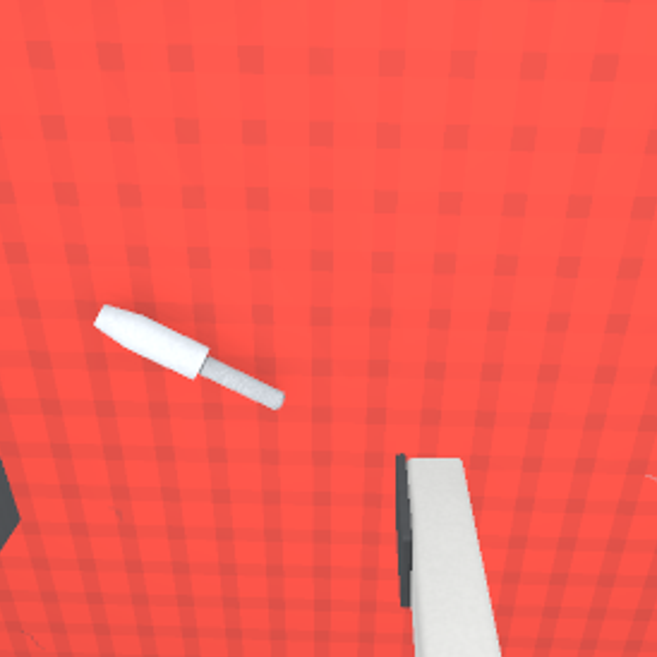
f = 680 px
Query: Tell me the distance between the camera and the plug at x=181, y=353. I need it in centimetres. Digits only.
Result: 13.3
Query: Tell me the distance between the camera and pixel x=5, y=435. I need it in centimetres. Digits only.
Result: 15.2
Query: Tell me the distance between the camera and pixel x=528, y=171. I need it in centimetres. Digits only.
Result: 12.0
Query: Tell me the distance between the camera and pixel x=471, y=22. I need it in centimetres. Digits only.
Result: 11.0
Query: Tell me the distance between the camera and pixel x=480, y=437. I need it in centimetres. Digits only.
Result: 14.6
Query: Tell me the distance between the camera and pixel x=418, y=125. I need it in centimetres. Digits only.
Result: 11.8
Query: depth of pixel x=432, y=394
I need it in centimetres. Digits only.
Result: 14.1
